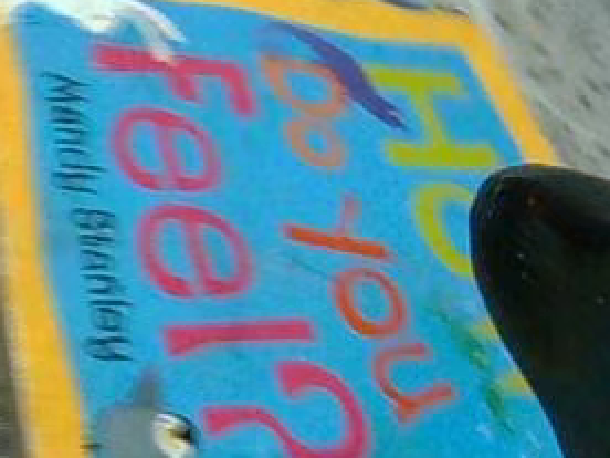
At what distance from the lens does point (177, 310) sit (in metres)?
0.17

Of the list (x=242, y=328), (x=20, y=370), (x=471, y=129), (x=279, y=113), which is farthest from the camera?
(x=471, y=129)

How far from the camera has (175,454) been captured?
6.21 inches

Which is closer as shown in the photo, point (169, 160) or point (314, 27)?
point (169, 160)

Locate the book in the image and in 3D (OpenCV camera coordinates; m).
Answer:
(250,310), at (-0.011, 0.016, 0.183)

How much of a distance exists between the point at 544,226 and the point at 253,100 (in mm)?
133

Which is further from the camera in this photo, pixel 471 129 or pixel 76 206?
pixel 471 129

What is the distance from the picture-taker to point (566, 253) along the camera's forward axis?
8.9 centimetres

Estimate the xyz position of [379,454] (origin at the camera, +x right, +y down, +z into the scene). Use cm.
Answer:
(1.3, 4.3, 18.3)

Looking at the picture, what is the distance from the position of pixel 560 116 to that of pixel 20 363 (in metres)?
0.21

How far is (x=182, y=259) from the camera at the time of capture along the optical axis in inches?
7.08

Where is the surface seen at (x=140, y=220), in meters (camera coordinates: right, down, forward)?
(-0.033, -0.002, 0.178)

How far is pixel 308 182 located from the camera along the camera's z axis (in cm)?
21.2

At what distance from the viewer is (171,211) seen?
18.5 centimetres

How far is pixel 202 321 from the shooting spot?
17.5cm

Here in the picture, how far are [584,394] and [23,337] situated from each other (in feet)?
0.32

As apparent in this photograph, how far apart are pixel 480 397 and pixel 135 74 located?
103 millimetres

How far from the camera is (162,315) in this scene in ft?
0.56
